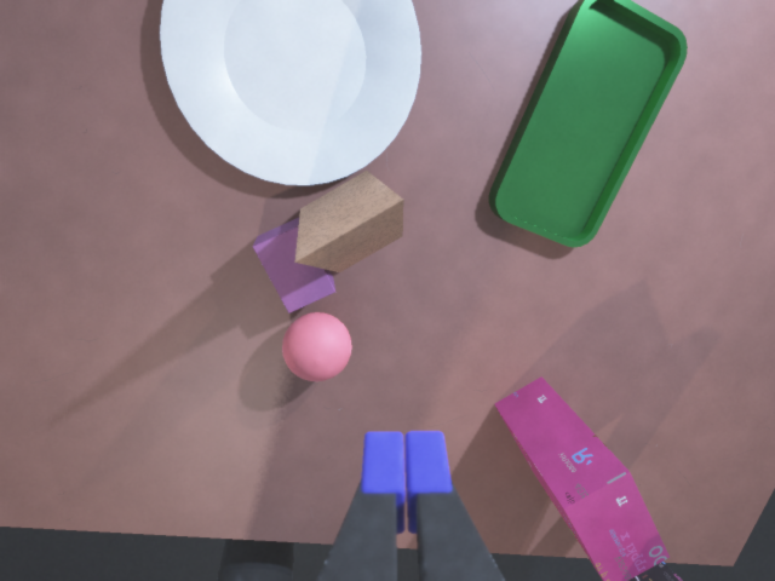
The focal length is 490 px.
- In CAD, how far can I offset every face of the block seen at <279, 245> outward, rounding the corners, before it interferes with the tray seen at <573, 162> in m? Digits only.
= 0.147
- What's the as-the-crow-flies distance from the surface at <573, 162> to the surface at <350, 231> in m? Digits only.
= 0.254
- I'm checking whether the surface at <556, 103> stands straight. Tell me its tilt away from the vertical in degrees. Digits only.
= 90
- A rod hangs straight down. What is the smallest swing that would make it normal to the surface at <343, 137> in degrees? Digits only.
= 21
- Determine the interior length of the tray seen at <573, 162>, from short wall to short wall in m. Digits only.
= 0.173
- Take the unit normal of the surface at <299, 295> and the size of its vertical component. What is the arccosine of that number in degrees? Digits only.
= 0
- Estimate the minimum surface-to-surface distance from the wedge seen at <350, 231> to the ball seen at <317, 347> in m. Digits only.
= 0.036
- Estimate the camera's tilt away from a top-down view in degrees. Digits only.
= 20
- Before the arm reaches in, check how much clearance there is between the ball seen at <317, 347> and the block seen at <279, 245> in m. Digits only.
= 0.011
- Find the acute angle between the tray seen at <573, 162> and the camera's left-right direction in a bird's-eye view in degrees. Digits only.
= 68
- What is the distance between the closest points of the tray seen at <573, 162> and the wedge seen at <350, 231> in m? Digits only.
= 0.079
